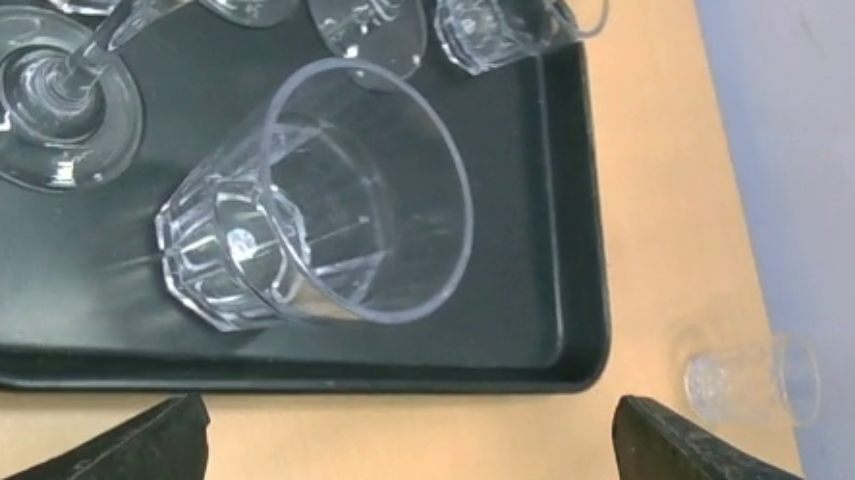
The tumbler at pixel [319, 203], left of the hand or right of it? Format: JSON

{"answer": "left"}

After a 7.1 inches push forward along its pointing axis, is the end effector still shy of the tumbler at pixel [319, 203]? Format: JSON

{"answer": false}

